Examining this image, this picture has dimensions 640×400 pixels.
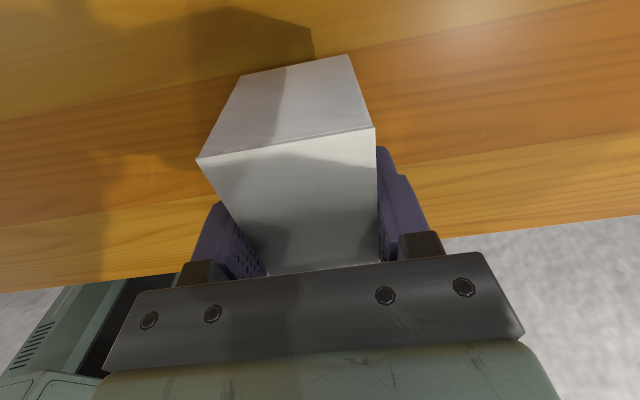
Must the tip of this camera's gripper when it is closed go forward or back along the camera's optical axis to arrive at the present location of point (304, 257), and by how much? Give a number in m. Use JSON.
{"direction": "back", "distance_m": 0.017}

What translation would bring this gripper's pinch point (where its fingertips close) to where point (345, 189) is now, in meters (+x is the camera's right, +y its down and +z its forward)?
(0.012, 0.003, -0.046)

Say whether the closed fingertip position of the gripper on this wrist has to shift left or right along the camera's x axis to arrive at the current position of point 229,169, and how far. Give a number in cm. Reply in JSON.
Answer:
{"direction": "left", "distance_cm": 2.4}

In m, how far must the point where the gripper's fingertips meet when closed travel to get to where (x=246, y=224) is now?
0.045

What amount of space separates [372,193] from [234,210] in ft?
0.161

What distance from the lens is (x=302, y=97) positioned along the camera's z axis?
0.092 m

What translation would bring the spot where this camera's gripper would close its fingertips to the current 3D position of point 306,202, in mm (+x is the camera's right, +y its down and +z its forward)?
(-1, 8, -42)

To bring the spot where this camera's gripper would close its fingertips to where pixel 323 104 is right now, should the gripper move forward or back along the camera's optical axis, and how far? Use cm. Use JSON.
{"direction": "back", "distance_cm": 4.6}

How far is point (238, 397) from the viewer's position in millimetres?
50

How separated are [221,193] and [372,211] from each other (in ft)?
0.174

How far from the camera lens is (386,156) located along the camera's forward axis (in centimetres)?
10.7

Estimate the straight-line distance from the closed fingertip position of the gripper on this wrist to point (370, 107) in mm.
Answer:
75

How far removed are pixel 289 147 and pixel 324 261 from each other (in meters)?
0.062

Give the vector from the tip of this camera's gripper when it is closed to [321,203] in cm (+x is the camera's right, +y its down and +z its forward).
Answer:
(0.4, 0.8, -4.2)

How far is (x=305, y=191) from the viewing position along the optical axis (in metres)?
0.085

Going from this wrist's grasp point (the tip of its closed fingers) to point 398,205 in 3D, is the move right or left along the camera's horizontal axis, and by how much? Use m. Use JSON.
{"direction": "right", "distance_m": 0.030}

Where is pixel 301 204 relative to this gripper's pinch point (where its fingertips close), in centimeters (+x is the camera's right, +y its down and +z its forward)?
(-0.3, 0.8, -4.2)

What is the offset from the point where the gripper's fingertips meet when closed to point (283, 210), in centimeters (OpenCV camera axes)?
(-1.0, 1.0, -4.0)

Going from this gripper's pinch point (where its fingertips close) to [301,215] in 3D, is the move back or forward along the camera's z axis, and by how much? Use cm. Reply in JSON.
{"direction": "back", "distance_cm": 3.7}

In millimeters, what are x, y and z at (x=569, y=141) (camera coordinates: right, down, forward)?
(187, -44, 191)
